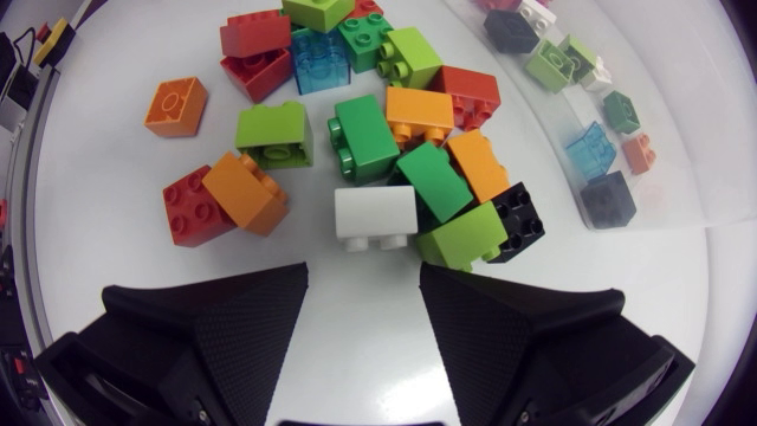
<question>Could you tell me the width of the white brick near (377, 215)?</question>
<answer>Approx. 2.0 centimeters.</answer>
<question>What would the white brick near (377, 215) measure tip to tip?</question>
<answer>Approx. 3.1 centimeters.</answer>
